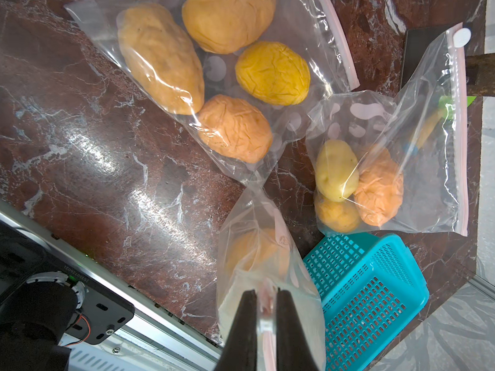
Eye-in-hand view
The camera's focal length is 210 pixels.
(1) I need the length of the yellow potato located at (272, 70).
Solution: 8.3 cm
